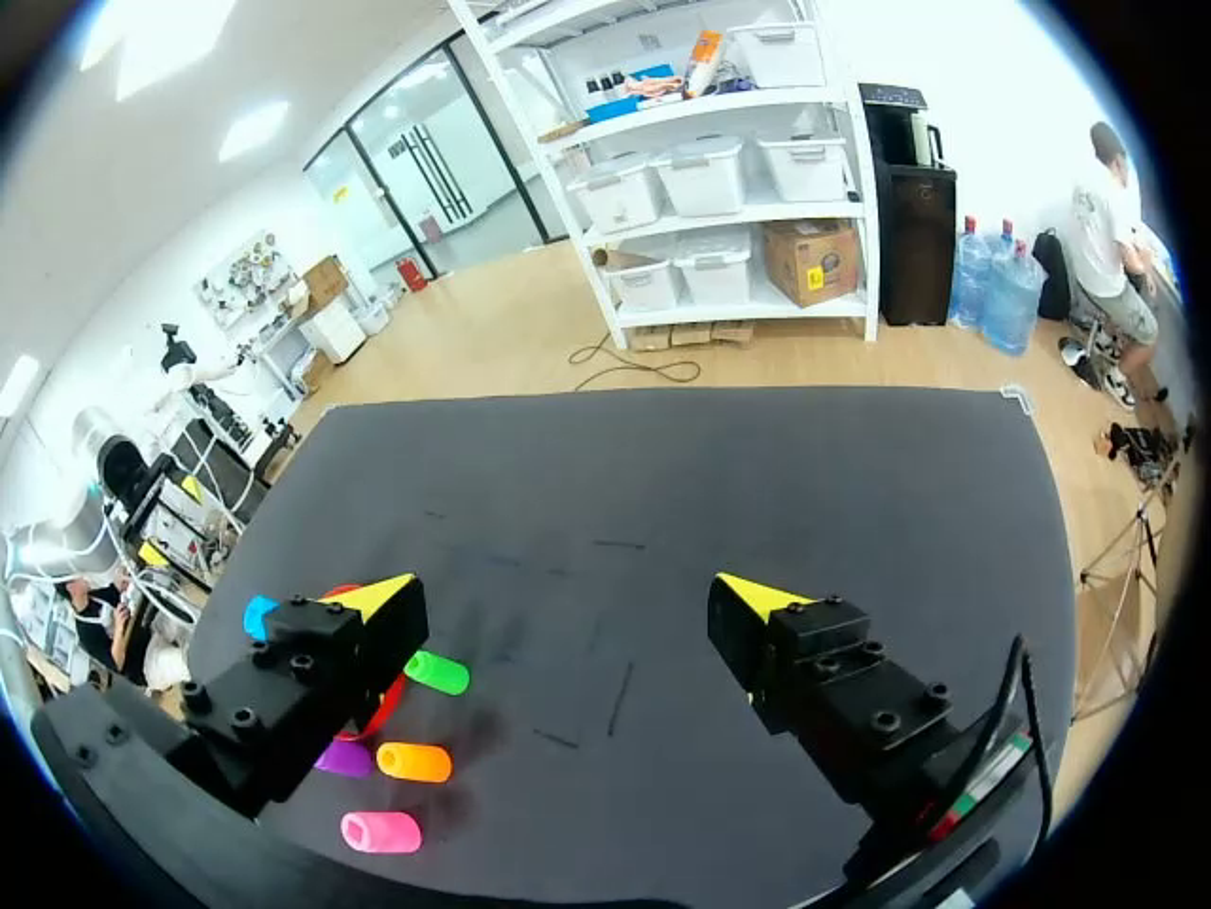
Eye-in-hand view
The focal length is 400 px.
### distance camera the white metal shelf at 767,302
The depth is 135.4 centimeters.

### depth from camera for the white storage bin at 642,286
Close to 152.6 centimeters.

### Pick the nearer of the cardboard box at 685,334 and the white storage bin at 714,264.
The white storage bin is nearer the lens.

